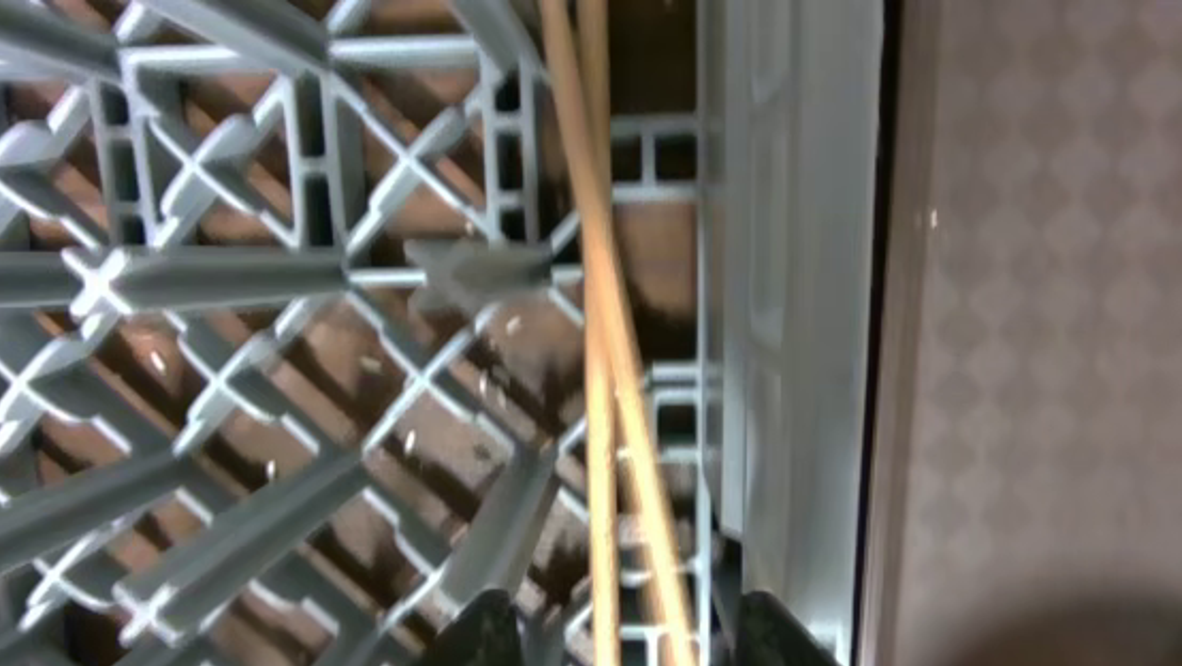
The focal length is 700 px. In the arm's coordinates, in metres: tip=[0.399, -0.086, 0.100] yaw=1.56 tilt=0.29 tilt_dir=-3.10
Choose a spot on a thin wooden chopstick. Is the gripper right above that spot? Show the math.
Thin wooden chopstick: at (607, 299)
Where the gripper would land: (616, 464)
Gap right in the picture ≈ -0.002 m
Gap up in the picture ≈ 0.042 m
Picture right, in the arm's axes = (cos(yaw), sin(yaw)) = (cos(1.56), sin(1.56)) = (0.011, 1.000)
Picture up, in the arm's axes = (-sin(yaw), cos(yaw)) = (-1.000, 0.011)
Move = gap right × picture right + gap up × picture up = -0.002 × (0.011, 1.000) + 0.042 × (-1.000, 0.011) = (-0.042, -0.002) m
Goal = tip + move = (0.399, -0.086) + (-0.042, -0.002) = (0.357, -0.088) m
Distance to move = √((-0.042)² + (-0.002)²) = 0.042 m
Lined up (within 0.02 m)? 0.042 ≥ 0.02, so no
